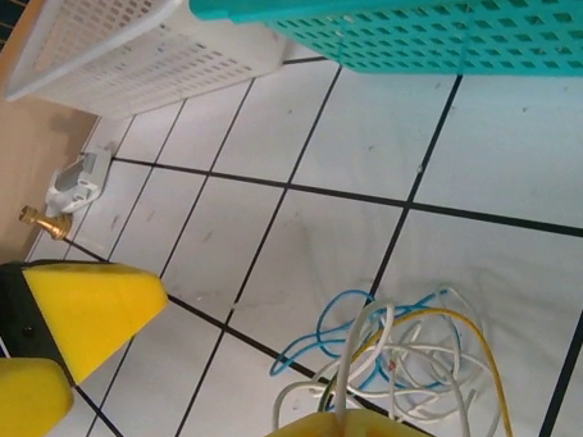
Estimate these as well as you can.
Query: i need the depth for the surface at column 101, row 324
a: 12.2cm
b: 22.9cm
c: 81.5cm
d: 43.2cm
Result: b
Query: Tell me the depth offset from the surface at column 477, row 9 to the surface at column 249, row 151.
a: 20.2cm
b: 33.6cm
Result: a
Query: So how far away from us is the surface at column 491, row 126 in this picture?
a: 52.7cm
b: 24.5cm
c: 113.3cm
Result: b
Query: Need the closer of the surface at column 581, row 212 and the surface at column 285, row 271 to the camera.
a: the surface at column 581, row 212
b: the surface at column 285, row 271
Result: a
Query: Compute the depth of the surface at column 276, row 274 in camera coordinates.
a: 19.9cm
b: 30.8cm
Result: b
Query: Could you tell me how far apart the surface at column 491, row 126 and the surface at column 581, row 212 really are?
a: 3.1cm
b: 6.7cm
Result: b
